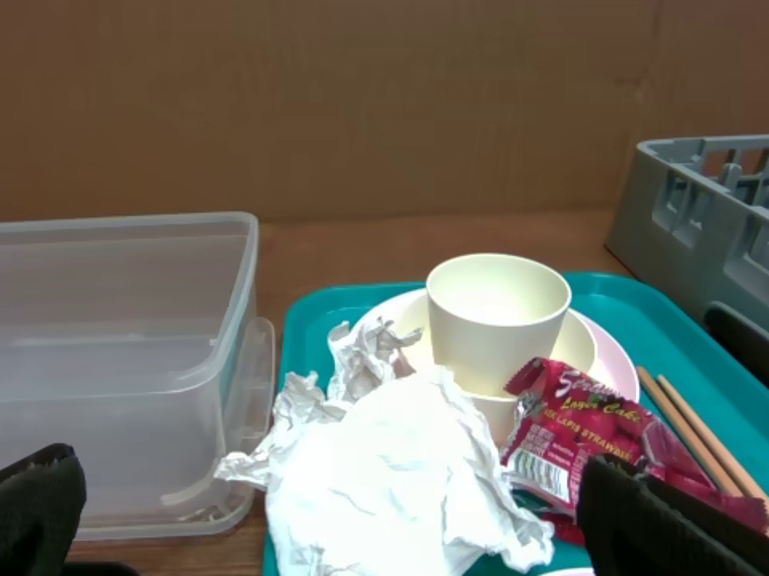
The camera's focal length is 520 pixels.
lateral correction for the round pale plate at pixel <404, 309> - Right
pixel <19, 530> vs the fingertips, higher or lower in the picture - Lower
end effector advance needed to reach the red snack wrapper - 13.2 cm
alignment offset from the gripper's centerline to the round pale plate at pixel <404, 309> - Right by 5.5 cm, down by 11.9 cm
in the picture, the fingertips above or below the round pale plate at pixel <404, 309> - Below
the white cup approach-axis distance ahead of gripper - 20.1 cm
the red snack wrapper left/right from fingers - Right by 12.3 cm
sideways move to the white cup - Right by 9.8 cm
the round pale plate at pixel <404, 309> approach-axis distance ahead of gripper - 28.3 cm
